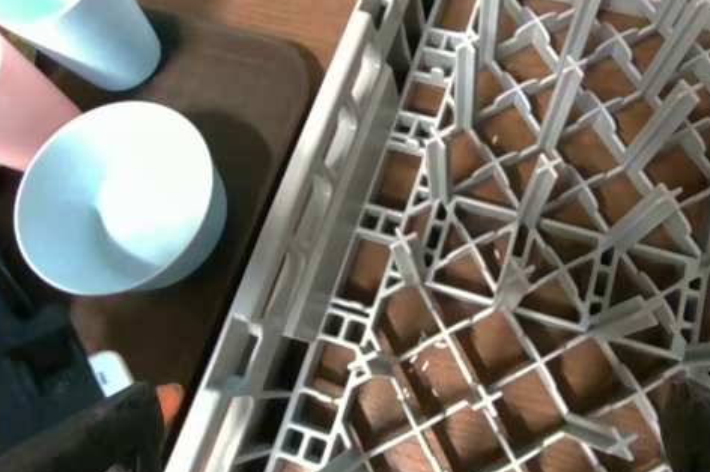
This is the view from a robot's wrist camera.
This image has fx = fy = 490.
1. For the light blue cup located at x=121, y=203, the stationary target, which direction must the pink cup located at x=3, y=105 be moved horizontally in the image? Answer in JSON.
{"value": "right"}
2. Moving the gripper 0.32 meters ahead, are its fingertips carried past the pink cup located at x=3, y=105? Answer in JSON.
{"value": true}
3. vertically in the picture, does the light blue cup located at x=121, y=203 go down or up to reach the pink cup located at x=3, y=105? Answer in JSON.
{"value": "up"}
